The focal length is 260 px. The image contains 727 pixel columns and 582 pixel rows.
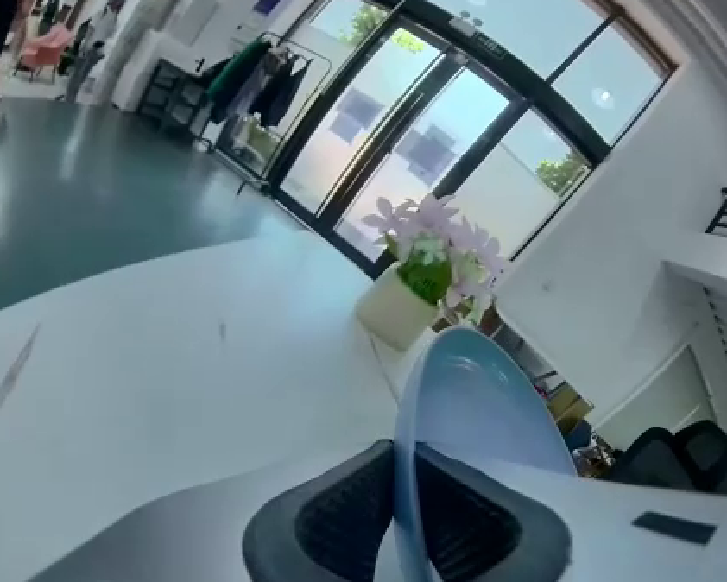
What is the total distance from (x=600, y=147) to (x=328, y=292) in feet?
10.127

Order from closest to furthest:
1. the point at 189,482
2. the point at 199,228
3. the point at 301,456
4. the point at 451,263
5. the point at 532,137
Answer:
the point at 189,482 → the point at 301,456 → the point at 451,263 → the point at 199,228 → the point at 532,137

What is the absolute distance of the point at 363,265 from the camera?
9.115 feet

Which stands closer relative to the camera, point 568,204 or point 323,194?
point 568,204

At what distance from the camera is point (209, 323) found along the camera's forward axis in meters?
0.201

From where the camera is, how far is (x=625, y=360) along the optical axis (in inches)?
76.86

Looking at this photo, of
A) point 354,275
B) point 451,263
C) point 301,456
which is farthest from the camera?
point 354,275

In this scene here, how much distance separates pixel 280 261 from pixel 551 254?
2455mm

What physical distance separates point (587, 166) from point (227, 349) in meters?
3.132

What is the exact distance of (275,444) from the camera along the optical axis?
16.1 centimetres

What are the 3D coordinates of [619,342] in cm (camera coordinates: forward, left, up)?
(194.4, -265.5, -49.5)

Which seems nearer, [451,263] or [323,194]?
[451,263]

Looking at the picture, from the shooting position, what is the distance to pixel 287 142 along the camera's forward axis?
257.6 cm

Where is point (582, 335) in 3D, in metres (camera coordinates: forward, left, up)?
(2.051, -2.181, -0.417)

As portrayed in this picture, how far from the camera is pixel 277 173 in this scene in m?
2.703

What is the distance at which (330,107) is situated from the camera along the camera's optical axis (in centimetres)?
243.3

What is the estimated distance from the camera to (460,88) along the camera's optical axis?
208.2 cm

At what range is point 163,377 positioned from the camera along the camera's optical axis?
0.149m

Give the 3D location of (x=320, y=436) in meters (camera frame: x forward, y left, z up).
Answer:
(0.185, 0.036, -0.112)

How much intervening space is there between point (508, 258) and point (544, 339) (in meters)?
0.895

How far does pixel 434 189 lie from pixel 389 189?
0.439 m

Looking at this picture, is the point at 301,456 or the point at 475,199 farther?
the point at 475,199

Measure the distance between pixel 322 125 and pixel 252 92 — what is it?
74.7 cm
